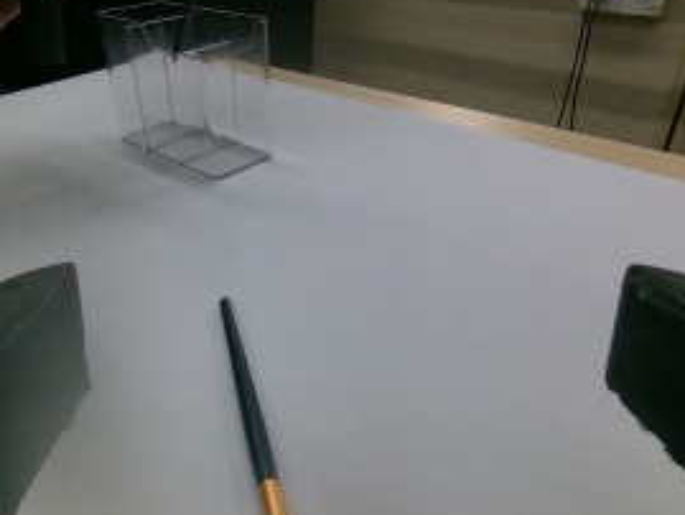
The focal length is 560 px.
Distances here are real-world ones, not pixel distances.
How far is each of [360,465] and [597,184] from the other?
27.6cm

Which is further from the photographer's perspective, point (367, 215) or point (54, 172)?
point (54, 172)

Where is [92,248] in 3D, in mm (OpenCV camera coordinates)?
(-146, -5, 311)

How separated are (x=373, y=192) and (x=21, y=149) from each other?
0.964 feet

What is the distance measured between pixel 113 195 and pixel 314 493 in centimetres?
26.2

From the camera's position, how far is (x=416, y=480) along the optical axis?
0.194 m

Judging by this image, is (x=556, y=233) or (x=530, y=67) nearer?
(x=556, y=233)

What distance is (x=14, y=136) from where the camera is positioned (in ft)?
1.487

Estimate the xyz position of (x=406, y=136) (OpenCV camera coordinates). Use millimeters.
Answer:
(51, -98, 454)

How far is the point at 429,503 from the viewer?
187 mm

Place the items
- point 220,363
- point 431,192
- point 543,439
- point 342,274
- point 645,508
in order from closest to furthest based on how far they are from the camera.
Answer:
point 645,508
point 543,439
point 220,363
point 342,274
point 431,192

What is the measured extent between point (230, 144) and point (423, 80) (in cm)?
135.9

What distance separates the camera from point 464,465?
0.200m

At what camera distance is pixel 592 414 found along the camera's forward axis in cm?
22.1

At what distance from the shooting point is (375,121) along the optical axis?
48.3cm

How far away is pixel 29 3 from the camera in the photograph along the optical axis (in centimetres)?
29.4

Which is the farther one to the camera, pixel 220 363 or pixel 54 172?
pixel 54 172

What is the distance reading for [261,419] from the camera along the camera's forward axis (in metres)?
0.208

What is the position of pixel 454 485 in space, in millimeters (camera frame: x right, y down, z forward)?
(37, 77, 193)

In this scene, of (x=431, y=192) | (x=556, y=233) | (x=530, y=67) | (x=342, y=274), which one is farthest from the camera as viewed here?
(x=530, y=67)

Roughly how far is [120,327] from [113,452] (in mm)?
72

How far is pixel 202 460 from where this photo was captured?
0.198 meters

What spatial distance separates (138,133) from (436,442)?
1.078 feet
